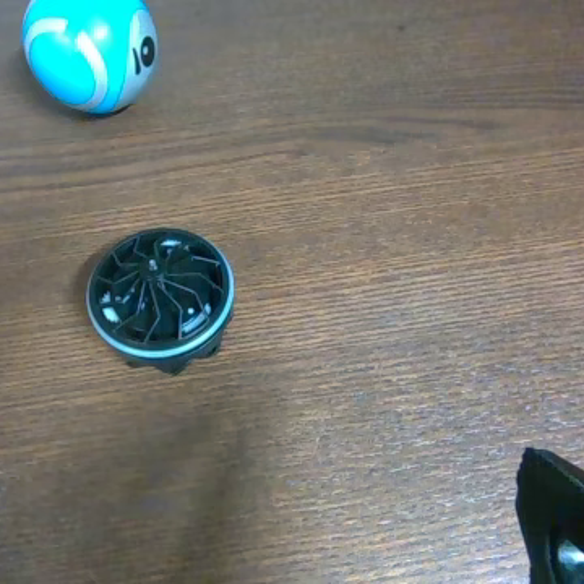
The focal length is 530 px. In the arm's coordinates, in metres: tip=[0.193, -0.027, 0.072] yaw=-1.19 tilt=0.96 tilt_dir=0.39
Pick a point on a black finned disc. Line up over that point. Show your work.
Black finned disc: at (159, 300)
Spot straight below the gripper: (240, 533)
Gap right in the picture ≈ -0.028 m
Gap up in the picture ≈ 0.073 m
Picture right, in the arm's axes = (cos(yaw), sin(yaw)) = (cos(-1.19), sin(-1.19)) = (0.372, -0.928)
Picture up, in the arm's axes = (-sin(yaw), cos(yaw)) = (0.928, 0.372)
Move = gap right * picture right + gap up * picture up = -0.028 * (0.372, -0.928) + 0.073 * (0.928, 0.372) = (0.057, 0.053) m
New position = tip + move = (0.193, -0.027) + (0.057, 0.053) = (0.250, 0.026) m
Length of the move = sqrt(0.057^2 + 0.053^2) = 0.078 m
Lined up to begin with (within 0.02 m)? 0.078 >= 0.02, so no
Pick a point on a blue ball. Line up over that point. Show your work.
Blue ball: at (86, 38)
Spot straight below the gripper: (240, 533)
Gap right in the picture ≈ -0.063 m
Gap up in the picture ≈ 0.184 m
Picture right, in the arm's axes = (cos(yaw), sin(yaw)) = (cos(-1.19), sin(-1.19)) = (0.372, -0.928)
Picture up, in the arm's axes = (-sin(yaw), cos(yaw)) = (0.928, 0.372)
Move = gap right * picture right + gap up * picture up = -0.063 * (0.372, -0.928) + 0.184 * (0.928, 0.372) = (0.147, 0.127) m
New position = tip + move = (0.193, -0.027) + (0.147, 0.127) = (0.340, 0.100) m
Length of the move = sqrt(0.147^2 + 0.127^2) = 0.194 m
Lined up to begin with (within 0.02 m)? 0.194 >= 0.02, so no
